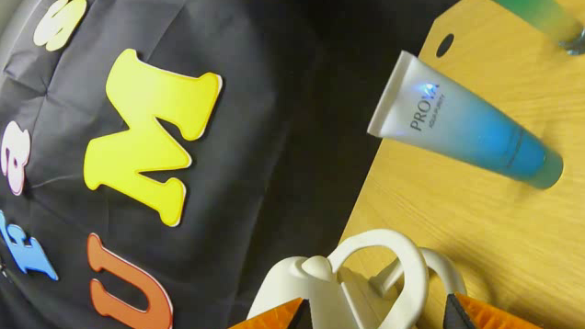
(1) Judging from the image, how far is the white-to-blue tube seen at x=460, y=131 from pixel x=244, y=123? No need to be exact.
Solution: I'd say 48 cm.
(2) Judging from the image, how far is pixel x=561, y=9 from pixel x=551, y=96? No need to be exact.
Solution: I'd say 9 cm.
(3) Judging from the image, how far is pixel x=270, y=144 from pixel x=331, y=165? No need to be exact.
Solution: I'd say 13 cm.
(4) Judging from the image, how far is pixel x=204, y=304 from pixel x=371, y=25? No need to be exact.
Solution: I'd say 79 cm.
